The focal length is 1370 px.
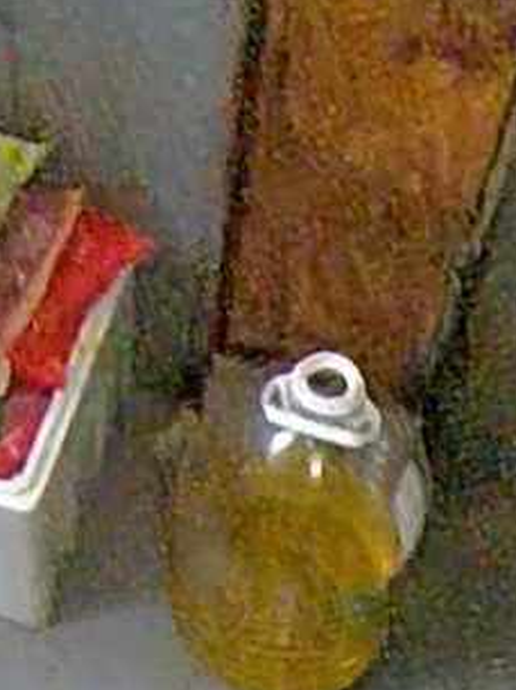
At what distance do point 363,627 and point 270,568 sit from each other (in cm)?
13.0

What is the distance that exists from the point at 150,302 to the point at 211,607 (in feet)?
1.186

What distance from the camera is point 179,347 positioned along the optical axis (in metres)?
1.544

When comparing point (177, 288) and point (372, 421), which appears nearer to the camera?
point (372, 421)

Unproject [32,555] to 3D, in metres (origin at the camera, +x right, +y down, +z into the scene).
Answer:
(-0.264, 0.245, 1.583)

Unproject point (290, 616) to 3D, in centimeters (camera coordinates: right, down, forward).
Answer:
(3.9, 31.4, 157.4)

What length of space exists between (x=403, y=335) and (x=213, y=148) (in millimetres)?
278

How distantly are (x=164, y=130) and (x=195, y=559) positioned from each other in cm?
48.3

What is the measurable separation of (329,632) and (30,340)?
18.75 inches

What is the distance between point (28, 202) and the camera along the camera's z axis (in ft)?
4.904

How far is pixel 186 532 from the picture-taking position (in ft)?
5.115

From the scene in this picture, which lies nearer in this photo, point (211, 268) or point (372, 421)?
point (372, 421)

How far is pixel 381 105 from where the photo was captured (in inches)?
49.39

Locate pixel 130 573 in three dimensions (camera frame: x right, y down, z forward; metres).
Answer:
(-0.149, 0.266, 1.581)

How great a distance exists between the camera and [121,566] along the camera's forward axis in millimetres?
1582

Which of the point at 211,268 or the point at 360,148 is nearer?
the point at 360,148

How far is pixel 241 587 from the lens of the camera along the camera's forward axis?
1.559 meters

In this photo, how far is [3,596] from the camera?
1609 millimetres

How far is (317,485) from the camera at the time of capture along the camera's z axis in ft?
4.925

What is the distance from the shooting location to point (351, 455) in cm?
147.3

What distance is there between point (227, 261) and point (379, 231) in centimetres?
18.3
